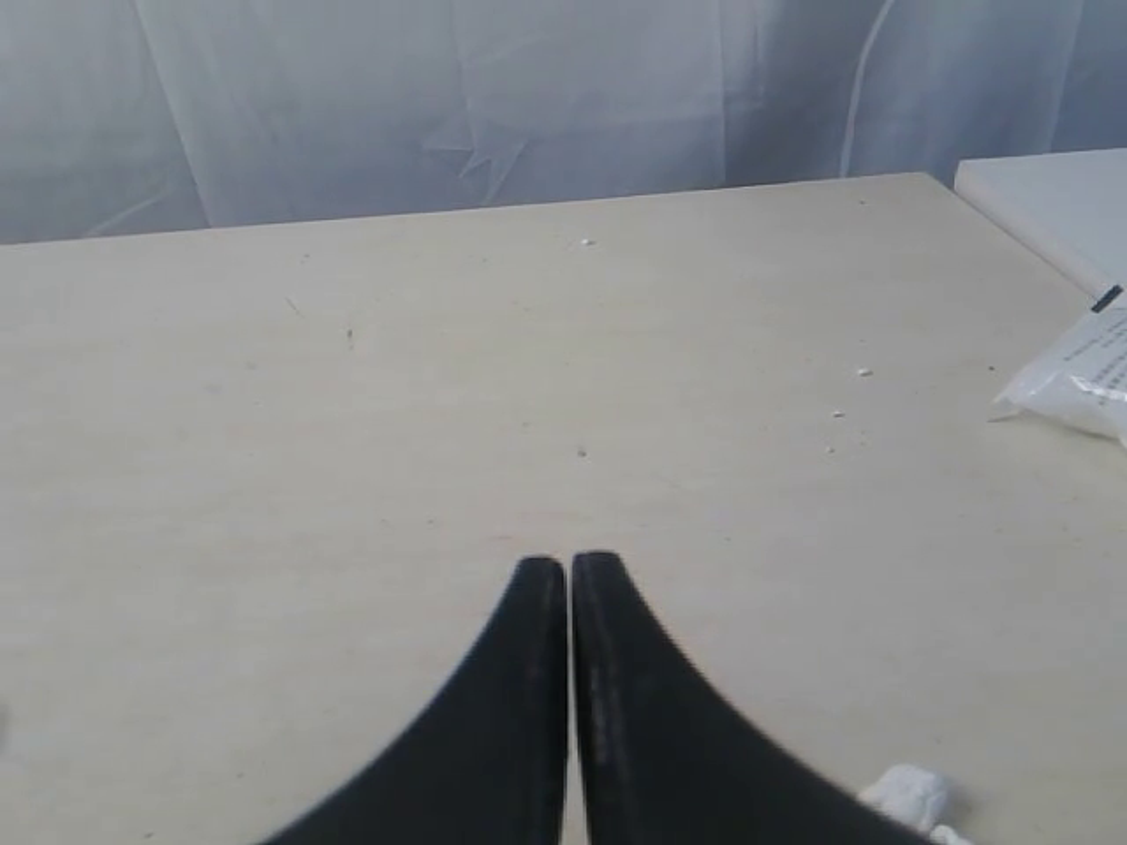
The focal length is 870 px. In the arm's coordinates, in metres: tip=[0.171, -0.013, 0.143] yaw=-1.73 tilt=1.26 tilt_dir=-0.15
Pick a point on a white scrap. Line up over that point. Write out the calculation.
White scrap: pixel (907, 798)
Going straight down, the gripper lands: below the picture
Error right in the picture ≈ 0.102 m
Error up in the picture ≈ 0.054 m
Picture right, in the arm's axes = (cos(yaw), sin(yaw)) = (cos(-1.73), sin(-1.73)) = (-0.159, -0.987)
Picture up, in the arm's axes = (-sin(yaw), cos(yaw)) = (0.987, -0.159)
Move = error right · picture right + error up · picture up = 0.102 · (-0.159, -0.987) + 0.054 · (0.987, -0.159) = (0.037, -0.109) m
New position = tip + move = (0.171, -0.013) + (0.037, -0.109) = (0.208, -0.122) m
Distance to move = √(0.037² + (-0.109)²) = 0.115 m
Lined up before moving (within 0.02 m)? 0.115 ≥ 0.02, so no
